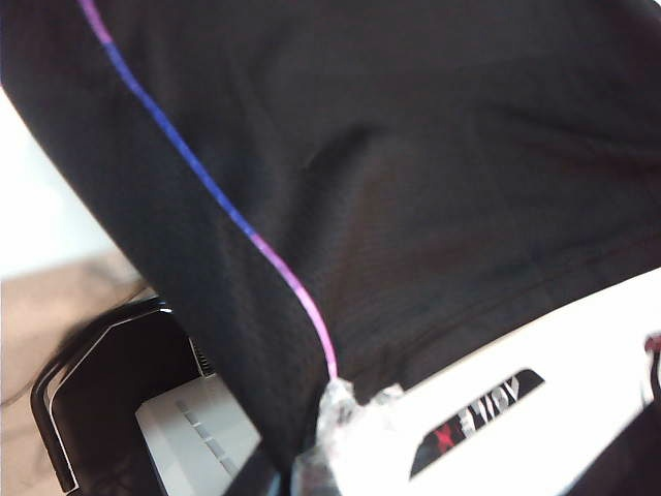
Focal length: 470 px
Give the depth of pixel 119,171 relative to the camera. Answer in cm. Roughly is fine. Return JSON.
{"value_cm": 15}
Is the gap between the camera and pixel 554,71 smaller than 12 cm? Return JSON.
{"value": false}
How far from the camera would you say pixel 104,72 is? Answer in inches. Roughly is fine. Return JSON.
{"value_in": 7}
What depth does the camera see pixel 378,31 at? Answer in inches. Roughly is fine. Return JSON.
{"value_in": 10}
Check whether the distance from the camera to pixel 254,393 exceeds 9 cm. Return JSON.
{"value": true}
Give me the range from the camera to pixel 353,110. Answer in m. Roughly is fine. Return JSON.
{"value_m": 0.22}
